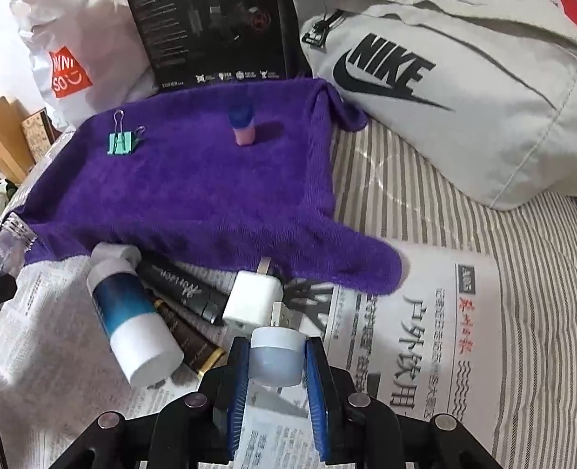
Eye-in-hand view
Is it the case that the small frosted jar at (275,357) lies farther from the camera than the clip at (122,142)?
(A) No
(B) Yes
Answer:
(A)
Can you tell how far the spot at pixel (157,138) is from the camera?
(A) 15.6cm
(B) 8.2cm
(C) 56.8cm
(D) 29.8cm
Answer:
(D)
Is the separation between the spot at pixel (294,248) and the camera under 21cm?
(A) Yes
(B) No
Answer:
(A)
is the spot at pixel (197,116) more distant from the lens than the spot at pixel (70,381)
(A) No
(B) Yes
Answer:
(B)
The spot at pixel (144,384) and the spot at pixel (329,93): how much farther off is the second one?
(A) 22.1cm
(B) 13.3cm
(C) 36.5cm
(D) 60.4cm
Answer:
(B)
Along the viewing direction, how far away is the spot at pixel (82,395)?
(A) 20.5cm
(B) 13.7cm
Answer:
(B)
